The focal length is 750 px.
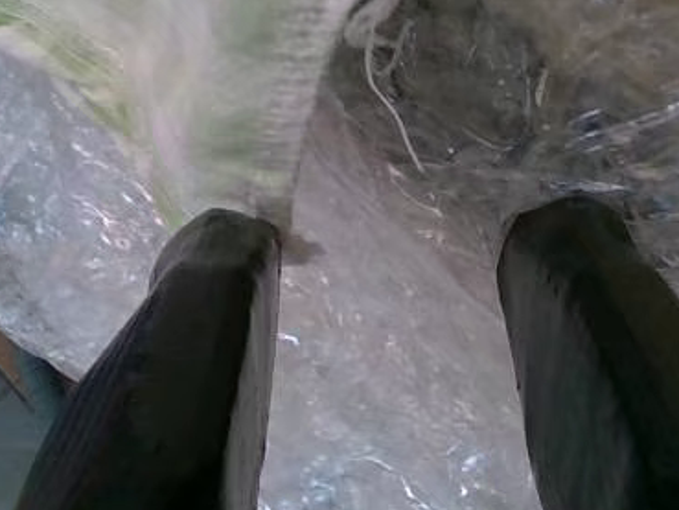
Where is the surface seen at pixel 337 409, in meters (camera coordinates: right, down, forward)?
(0.000, 0.031, 0.153)

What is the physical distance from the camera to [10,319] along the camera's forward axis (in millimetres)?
254

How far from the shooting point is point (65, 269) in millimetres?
220

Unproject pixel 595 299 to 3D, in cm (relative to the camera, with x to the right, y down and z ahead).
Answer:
(2.4, 0.4, 7.2)

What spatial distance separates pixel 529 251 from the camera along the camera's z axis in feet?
0.271

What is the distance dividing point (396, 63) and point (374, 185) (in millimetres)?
24

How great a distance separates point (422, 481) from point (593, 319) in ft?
0.302

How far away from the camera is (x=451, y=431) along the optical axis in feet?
0.468

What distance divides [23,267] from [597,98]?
20.9cm

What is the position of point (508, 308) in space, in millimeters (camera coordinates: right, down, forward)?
(21, 6, 93)

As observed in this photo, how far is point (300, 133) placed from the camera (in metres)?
0.087

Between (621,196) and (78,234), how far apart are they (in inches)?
6.31

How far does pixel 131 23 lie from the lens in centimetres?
12.3

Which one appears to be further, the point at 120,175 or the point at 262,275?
the point at 120,175

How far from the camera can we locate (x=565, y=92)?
7.8cm

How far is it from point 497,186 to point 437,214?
0.048 ft

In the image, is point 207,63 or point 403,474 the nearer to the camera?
point 207,63

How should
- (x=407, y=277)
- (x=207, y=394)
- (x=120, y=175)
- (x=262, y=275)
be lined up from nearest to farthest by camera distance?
1. (x=207, y=394)
2. (x=262, y=275)
3. (x=407, y=277)
4. (x=120, y=175)

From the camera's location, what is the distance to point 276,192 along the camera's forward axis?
9.4 centimetres

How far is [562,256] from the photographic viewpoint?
7.7cm

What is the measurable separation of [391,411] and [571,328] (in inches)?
3.09

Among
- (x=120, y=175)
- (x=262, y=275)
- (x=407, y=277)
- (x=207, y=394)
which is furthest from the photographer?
(x=120, y=175)

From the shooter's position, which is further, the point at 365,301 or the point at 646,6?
the point at 365,301
